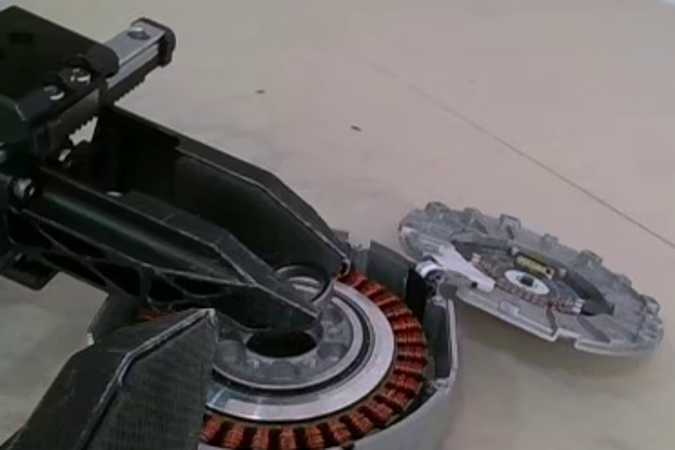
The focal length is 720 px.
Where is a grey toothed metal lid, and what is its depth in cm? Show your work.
Pixel: (508, 269)
Edges: (403, 221), (660, 338)
Size in the image = √((660 - 403)² + (338 - 221)²) = 282 px
Real size ≈ 9.1 cm
Depth = focal length · real size / size in the image = 720 · 9.1 / 282 = 23.2 cm
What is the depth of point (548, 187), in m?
0.32
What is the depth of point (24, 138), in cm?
14.7
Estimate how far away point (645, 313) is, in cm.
22.2
